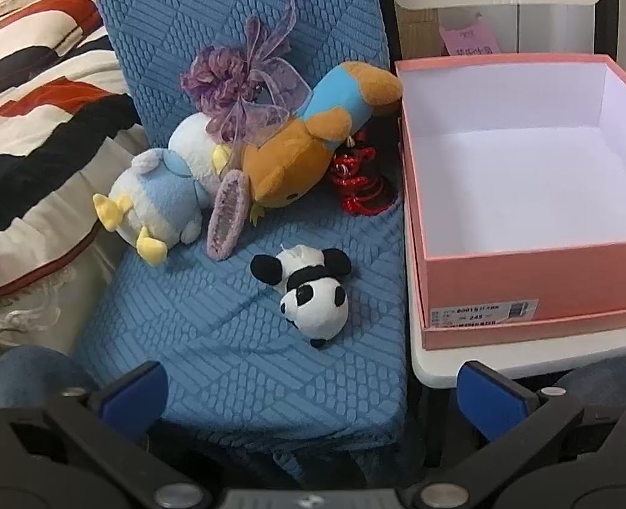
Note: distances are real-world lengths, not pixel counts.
(1) How far apart, point to point, are pixel column 247, row 418 and pixel column 374, row 376?
Solution: 4.6 inches
(2) is the white folding chair at column 575, row 343 behind pixel column 606, row 75 depth-wise
Solution: no
(3) What is the distance between the camera and pixel column 247, row 418?
Solution: 14.9 inches
(4) At what distance from the camera does pixel column 592, row 339 appear?
Solution: 13.4 inches
(5) Could you estimate how far pixel column 379, row 177 is from the camera?
Solution: 19.6 inches
(6) Roughly how far is pixel column 379, row 177 from the white folding chair at column 575, row 343 in the actual scene?
Solution: 10.7 inches
(7) Pixel column 286, row 426: more than 9.3 inches from the lens or not?
Solution: yes
(8) What's the camera's distance to pixel column 479, row 318?
Solution: 13.2 inches
